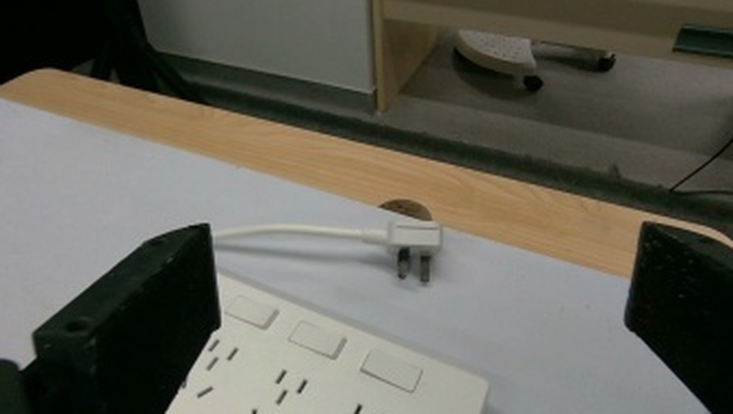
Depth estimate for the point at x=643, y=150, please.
145.9 cm.
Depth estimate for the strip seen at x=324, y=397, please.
23.4 cm.
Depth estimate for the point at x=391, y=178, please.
43.1 cm.
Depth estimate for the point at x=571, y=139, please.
151.2 cm.
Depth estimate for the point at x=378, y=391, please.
23.5 cm.
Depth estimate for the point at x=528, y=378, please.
26.2 cm.
